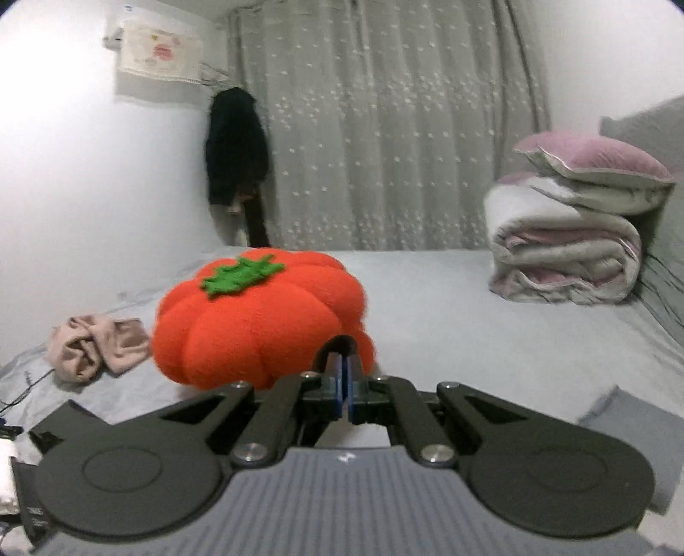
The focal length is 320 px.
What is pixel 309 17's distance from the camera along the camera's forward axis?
119.9 cm

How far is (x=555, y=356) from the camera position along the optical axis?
0.433 m

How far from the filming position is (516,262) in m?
0.528

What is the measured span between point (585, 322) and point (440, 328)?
0.299m

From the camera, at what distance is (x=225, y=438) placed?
0.066m

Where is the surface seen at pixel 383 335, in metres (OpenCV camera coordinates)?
(0.072, 0.099, 0.597)

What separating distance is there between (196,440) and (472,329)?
0.571m

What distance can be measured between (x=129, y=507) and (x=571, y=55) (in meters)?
1.279

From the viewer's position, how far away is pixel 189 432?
0.058 m

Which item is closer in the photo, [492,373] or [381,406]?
[381,406]

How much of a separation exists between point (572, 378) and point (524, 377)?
0.080 m

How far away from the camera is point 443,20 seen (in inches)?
42.29

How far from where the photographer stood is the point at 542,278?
1.793ft

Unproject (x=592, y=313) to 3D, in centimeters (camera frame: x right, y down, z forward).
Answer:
(50.2, 6.1, 50.0)

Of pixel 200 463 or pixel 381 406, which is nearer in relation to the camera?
pixel 200 463

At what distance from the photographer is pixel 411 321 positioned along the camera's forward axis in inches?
24.60

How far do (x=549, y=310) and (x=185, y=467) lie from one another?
677 millimetres

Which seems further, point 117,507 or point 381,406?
point 381,406

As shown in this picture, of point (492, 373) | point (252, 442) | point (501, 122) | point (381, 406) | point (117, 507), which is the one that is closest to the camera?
point (117, 507)

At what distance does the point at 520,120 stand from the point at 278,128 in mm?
1134

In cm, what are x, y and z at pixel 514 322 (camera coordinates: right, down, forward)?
(32.5, 7.5, 54.6)

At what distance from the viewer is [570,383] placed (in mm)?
366

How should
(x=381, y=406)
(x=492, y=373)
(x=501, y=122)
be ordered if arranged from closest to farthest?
(x=381, y=406), (x=492, y=373), (x=501, y=122)
